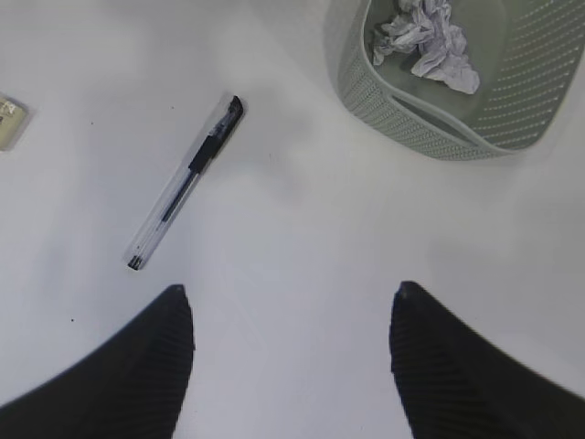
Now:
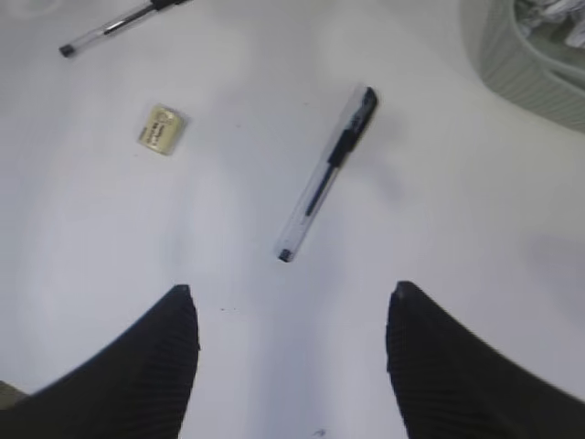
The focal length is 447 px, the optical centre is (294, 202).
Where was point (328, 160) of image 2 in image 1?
[190, 165]
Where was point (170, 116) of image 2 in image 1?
[11, 108]
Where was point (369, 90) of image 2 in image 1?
[236, 99]
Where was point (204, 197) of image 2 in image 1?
[45, 197]
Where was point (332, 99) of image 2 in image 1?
[196, 103]
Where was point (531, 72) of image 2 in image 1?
[376, 96]
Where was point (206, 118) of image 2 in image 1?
[53, 111]
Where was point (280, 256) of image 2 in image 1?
[129, 263]
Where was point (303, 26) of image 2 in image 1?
[169, 26]
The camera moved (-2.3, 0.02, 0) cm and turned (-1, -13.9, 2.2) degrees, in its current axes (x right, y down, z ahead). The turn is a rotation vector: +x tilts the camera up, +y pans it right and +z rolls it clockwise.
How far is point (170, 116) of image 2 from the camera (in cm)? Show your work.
Same point in image 1: (11, 108)
Lens distortion: small
With the camera's turn undone = (11, 108) rotated by (1, 13.9, -2.2) degrees = (141, 118)
Shift in x = 141 - 170 = -29 px
Pixels from centre = 141 - 294 = -153 px
Depth = (focal length * move right - pixels from centre * move ahead) / shift = (447 * (-2.3) - (-153) * 0) / (-29) = (-1028.1 - 0) / (-29) = -1028.1 / (-29) = 35.5 cm
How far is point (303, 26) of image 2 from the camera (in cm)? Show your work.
Same point in image 1: (169, 26)
Lens distortion: small
With the camera's turn undone = (169, 26) rotated by (1, 13.9, -2.2) degrees = (274, 27)
Shift in x = 274 - 303 = -29 px
Pixels from centre = 274 - 294 = -20 px
Depth = (focal length * move right - pixels from centre * move ahead) / shift = (447 * (-2.3) - (-20) * 0) / (-29) = (-1028.1 - 0) / (-29) = -1028.1 / (-29) = 35.5 cm
